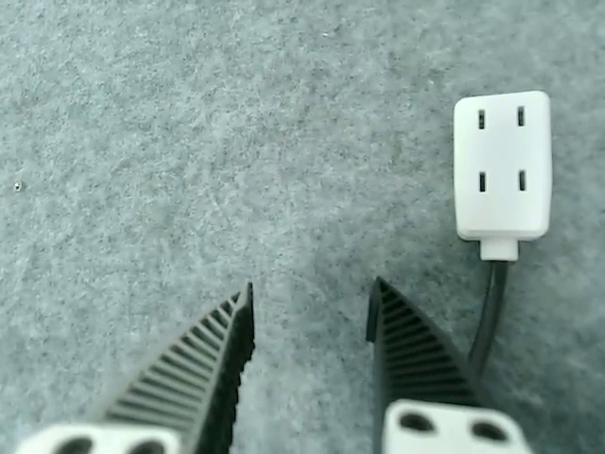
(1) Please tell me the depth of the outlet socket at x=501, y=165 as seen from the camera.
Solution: 5.6 in from the camera.
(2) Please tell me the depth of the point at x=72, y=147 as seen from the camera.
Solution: 8.8 in from the camera.
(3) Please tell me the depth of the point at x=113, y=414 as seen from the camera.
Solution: 3.1 in from the camera.
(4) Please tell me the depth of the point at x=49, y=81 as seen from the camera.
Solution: 9.6 in from the camera.
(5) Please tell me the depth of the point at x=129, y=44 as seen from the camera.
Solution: 9.3 in from the camera.
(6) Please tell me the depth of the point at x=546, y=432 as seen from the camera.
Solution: 5.3 in from the camera.
